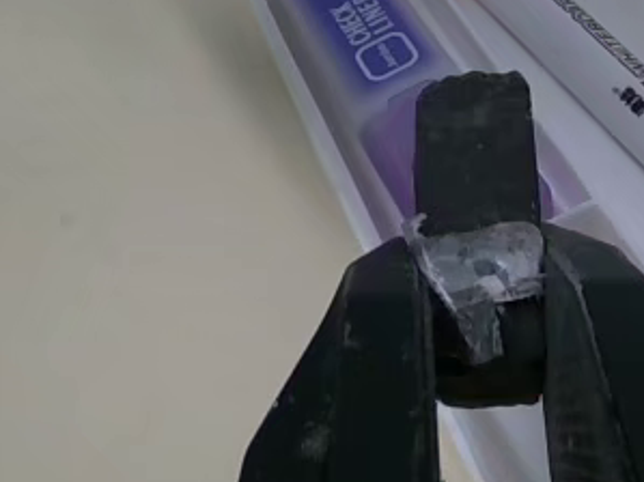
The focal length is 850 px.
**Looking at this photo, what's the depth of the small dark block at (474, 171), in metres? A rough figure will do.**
0.10

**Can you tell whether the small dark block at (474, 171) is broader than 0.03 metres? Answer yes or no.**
No

